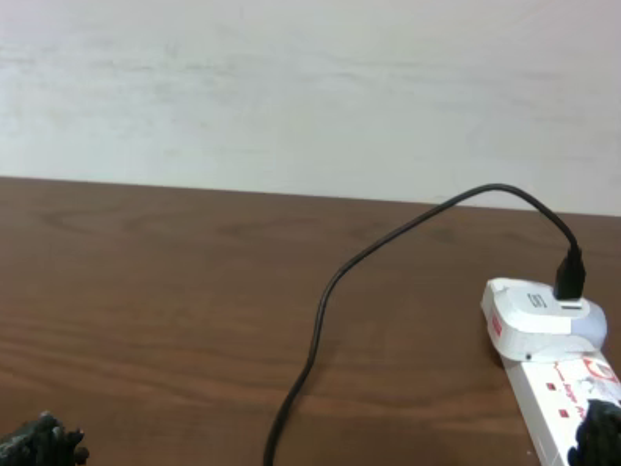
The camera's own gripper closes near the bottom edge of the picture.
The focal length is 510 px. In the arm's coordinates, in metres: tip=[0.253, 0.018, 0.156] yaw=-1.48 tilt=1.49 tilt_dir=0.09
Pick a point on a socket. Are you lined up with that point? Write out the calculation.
Socket: at (565, 410)
Where the gripper would land if lowered straight down: below the picture
Offset right in the picture ≈ 0.152 m
Offset up in the picture ≈ 0.154 m
Picture right, in the arm's axes = (cos(yaw), sin(yaw)) = (cos(-1.48), sin(-1.48)) = (0.091, -0.996)
Picture up, in the arm's axes = (-sin(yaw), cos(yaw)) = (0.996, 0.091)
Move = offset right · picture right + offset up · picture up = 0.152 · (0.091, -0.996) + 0.154 · (0.996, 0.091) = (0.167, -0.137) m
New position = tip + move = (0.253, 0.018) + (0.167, -0.137) = (0.420, -0.119) m
Length of the move = √(0.167² + (-0.137)²) = 0.216 m
Lined up (within 0.02 m)? 0.216 ≥ 0.02, so no
